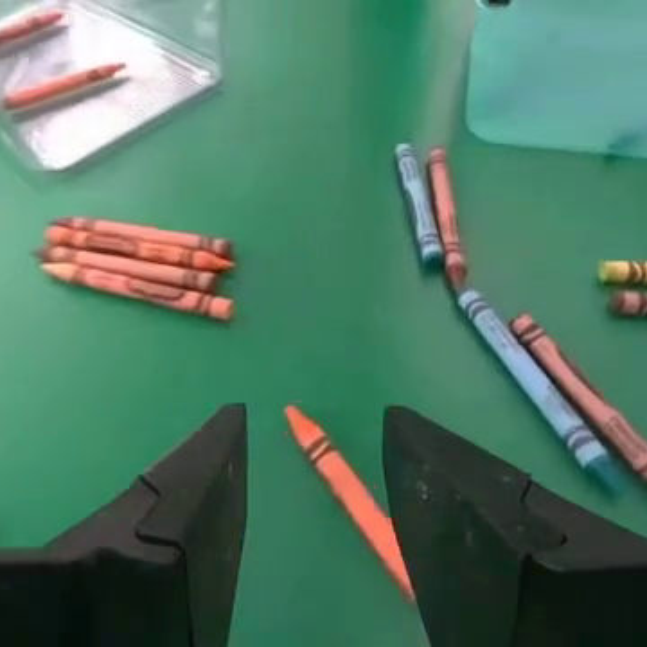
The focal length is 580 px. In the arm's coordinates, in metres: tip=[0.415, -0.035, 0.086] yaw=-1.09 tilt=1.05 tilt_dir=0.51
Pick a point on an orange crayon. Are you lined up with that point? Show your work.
Orange crayon: pixel (347, 489)
Going straight down, the gripper lands at: (314, 579)
Gap right in the picture ~ 0.012 m
Gap up in the picture ~ 0.025 m
Picture right, in the arm's axes = (cos(yaw), sin(yaw)) = (cos(-1.09), sin(-1.09)) = (0.462, -0.887)
Picture up, in the arm's axes = (-sin(yaw), cos(yaw)) = (0.887, 0.462)
Move = gap right * picture right + gap up * picture up = 0.012 * (0.462, -0.887) + 0.025 * (0.887, 0.462) = (0.028, 0.001) m
Goal = tip + move = (0.415, -0.035) + (0.028, 0.001) = (0.443, -0.034) m
Length of the move = sqrt(0.028**2 + 0.001**2) = 0.028 m
Lined up (within 0.02 m)? 0.028 >= 0.02, so no
